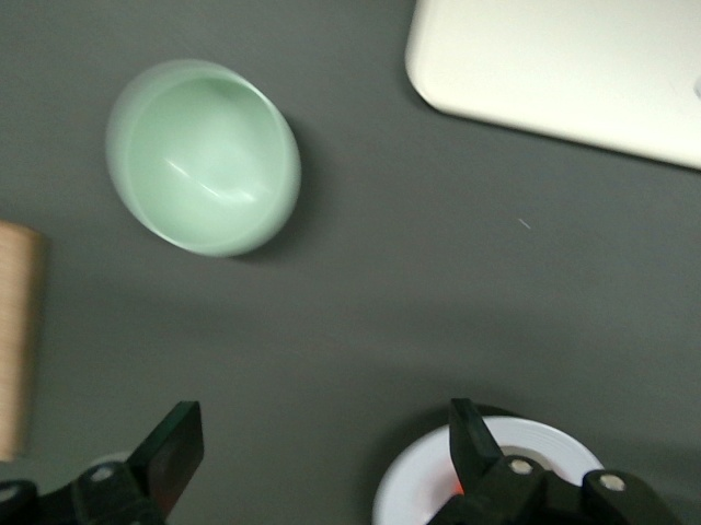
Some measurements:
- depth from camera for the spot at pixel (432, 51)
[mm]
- 335 millimeters
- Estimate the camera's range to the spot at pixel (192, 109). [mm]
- 339 millimeters
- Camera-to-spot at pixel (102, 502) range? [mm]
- 96 millimeters
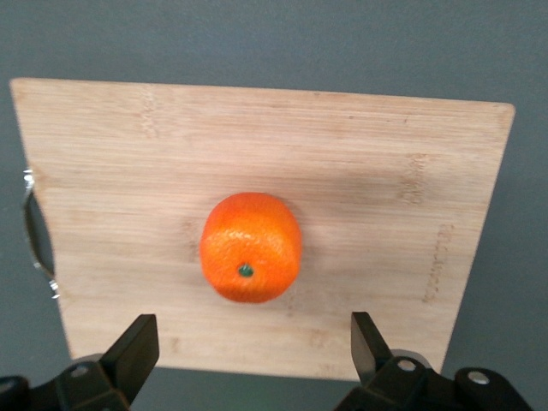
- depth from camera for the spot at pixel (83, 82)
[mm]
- 217 millimeters
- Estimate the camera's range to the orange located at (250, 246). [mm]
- 192 millimeters
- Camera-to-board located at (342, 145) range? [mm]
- 223 millimeters
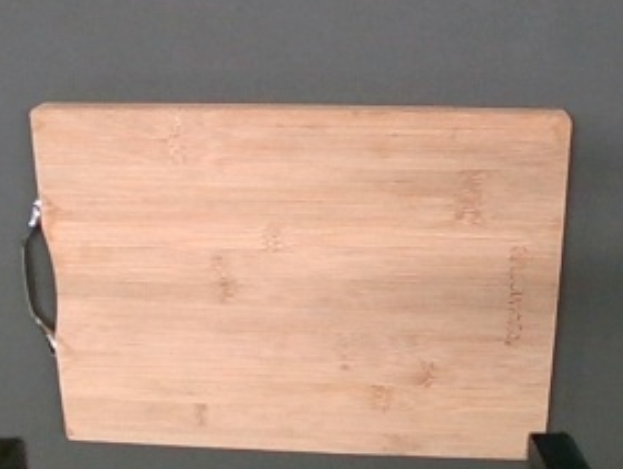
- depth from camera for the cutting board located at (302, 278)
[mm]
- 550 millimeters
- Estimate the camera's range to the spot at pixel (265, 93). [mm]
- 519 millimeters
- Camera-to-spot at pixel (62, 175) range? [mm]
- 541 millimeters
